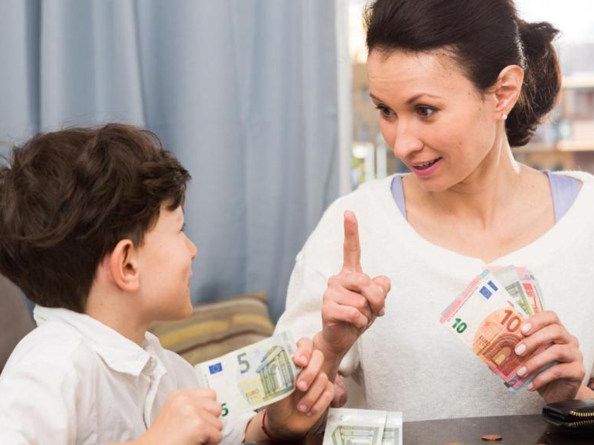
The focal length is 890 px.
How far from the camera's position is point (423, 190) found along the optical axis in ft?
6.14

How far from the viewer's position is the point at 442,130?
1.62m

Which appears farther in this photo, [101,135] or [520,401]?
[520,401]

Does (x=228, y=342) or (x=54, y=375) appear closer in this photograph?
(x=54, y=375)

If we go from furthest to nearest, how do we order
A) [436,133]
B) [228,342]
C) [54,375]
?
[228,342] > [436,133] > [54,375]

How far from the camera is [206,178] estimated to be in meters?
2.84

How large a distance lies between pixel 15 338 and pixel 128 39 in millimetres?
1114

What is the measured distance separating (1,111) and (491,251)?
1.71 meters

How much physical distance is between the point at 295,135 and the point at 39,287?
170 centimetres

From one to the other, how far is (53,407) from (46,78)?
6.14 feet

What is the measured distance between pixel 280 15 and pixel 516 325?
1.73 meters

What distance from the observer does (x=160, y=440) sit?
3.66ft

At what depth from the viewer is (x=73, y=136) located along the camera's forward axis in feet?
4.32

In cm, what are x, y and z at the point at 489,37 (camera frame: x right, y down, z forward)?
(37, -35, 167)

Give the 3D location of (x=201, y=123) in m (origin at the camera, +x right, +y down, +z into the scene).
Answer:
(-0.31, -0.32, 2.85)

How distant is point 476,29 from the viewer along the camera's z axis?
1654 mm

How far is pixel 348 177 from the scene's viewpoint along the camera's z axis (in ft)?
10.2

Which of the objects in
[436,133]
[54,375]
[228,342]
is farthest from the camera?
[228,342]

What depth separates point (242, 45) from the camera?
9.56ft

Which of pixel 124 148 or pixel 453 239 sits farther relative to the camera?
pixel 453 239

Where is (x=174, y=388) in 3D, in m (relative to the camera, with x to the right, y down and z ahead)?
(-0.20, 0.27, 1.44)

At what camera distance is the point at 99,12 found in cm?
285

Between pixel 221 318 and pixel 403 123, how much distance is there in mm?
1209
